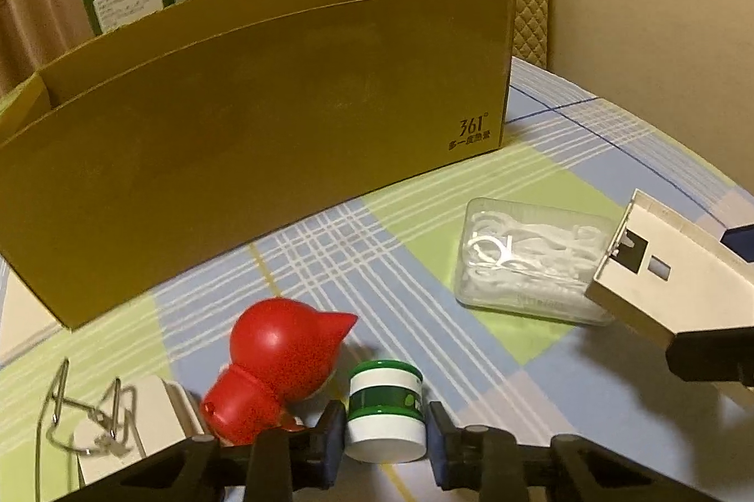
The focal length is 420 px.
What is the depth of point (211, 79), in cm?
15.6
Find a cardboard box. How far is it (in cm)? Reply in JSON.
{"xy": [254, 105], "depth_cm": 17.8}
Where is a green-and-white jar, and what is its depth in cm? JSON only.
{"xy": [387, 426], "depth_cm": 13.5}
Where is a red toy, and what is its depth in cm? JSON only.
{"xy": [282, 345], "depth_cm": 15.3}
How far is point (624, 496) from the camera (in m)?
0.06
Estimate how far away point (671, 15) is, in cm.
50.5
